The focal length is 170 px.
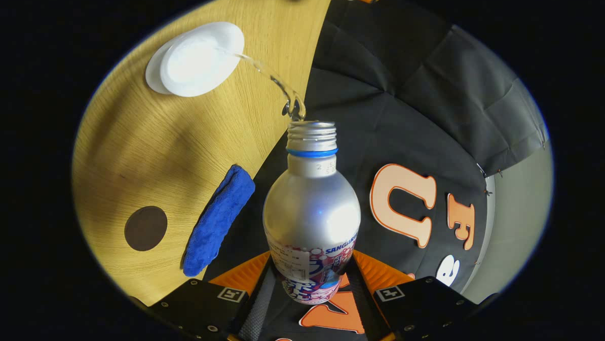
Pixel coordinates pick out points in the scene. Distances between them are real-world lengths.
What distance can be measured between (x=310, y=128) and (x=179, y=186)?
182 mm

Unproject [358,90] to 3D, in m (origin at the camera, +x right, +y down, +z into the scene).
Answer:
(0.193, -0.326, 0.488)

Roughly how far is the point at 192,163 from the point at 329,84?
1.747ft

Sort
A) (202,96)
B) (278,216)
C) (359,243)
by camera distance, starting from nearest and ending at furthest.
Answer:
(278,216) < (202,96) < (359,243)

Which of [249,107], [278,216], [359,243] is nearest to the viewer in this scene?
[278,216]

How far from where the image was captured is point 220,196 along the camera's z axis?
0.808 feet

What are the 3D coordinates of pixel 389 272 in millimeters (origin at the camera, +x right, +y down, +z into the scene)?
(59, 77, 78)

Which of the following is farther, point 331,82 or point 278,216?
point 331,82

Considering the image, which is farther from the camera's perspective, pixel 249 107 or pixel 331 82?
pixel 331 82

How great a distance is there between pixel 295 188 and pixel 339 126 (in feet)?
1.47

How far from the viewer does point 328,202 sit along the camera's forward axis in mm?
77

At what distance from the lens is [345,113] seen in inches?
18.99

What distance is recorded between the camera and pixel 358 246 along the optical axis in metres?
0.40

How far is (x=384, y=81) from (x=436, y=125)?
269mm

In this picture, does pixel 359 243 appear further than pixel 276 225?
Yes

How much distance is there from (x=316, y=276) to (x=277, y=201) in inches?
2.58

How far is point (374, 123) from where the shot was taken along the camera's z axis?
18.06 inches

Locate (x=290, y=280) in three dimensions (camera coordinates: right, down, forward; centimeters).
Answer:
(-1.0, 9.2, 9.5)

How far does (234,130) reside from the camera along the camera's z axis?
232 mm

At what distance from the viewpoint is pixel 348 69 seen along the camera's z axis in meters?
0.50

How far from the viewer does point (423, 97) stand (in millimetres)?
443

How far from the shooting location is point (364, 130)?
46.3 centimetres
